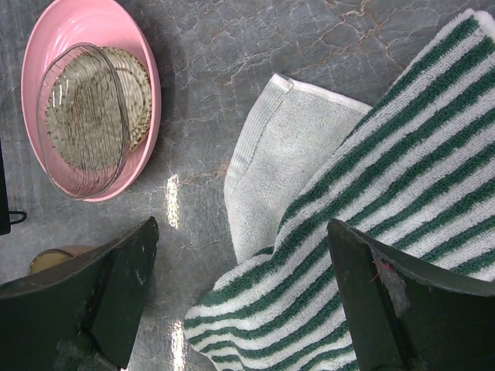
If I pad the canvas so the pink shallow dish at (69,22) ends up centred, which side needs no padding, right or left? Right.
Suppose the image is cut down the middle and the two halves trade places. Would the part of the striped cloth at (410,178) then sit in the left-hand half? Yes.
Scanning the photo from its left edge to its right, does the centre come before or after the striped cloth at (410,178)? Before.
